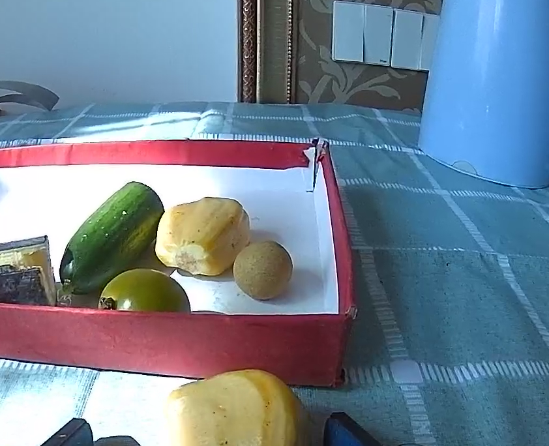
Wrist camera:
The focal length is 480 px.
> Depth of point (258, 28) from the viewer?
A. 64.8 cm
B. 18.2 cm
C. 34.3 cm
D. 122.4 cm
A. 64.8 cm
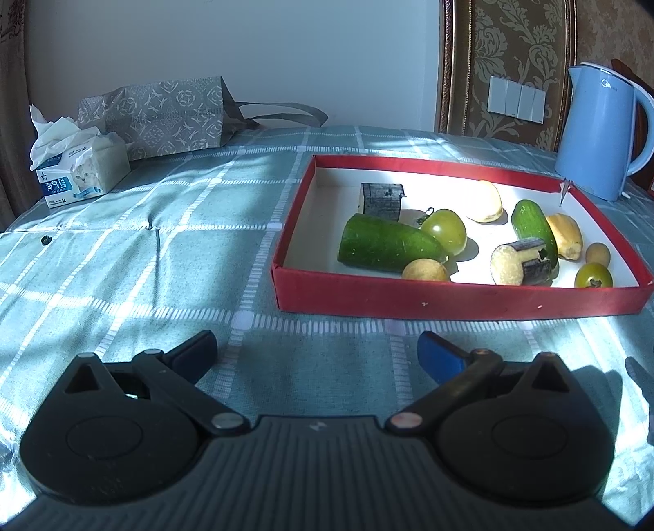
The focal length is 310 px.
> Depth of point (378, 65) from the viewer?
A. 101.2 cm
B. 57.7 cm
B. 57.7 cm
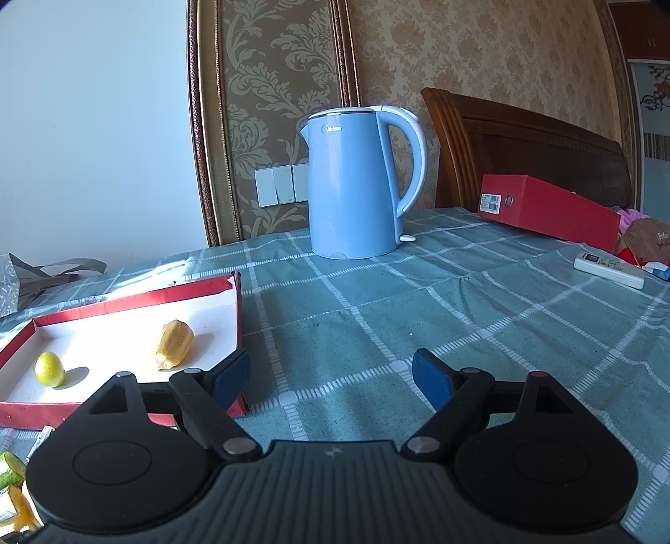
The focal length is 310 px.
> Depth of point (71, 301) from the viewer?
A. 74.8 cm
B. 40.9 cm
B. 40.9 cm
